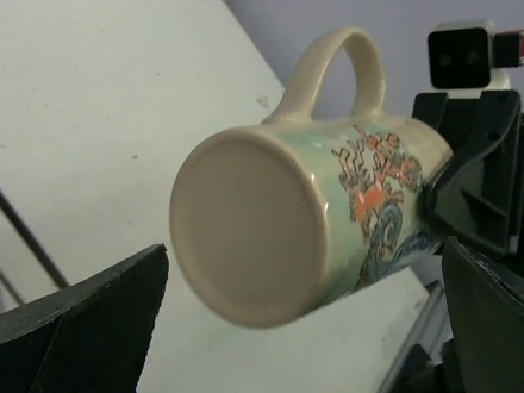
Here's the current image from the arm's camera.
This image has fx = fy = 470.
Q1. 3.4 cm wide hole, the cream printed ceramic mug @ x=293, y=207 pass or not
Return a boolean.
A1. False

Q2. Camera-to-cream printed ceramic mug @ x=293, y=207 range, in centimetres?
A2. 16.1 cm.

